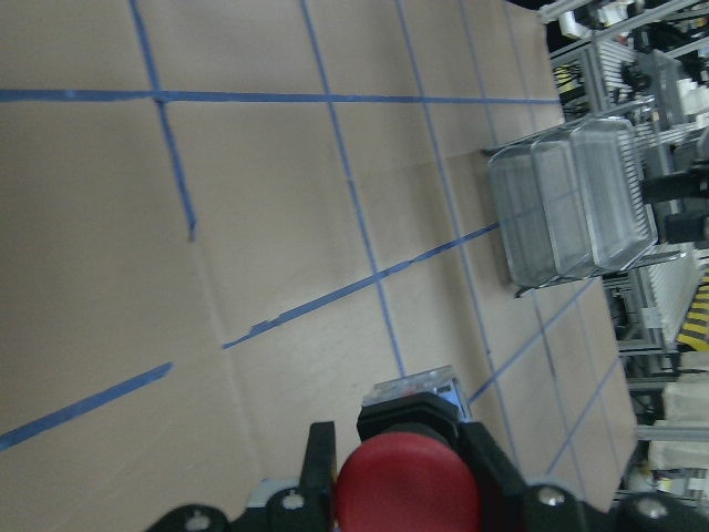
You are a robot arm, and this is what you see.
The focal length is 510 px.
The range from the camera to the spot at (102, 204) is 421 mm.
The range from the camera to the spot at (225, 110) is 532 mm.
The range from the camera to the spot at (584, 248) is 933 mm.
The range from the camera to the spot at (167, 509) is 419 mm.
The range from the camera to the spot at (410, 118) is 802 mm.
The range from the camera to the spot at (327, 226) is 620 mm.
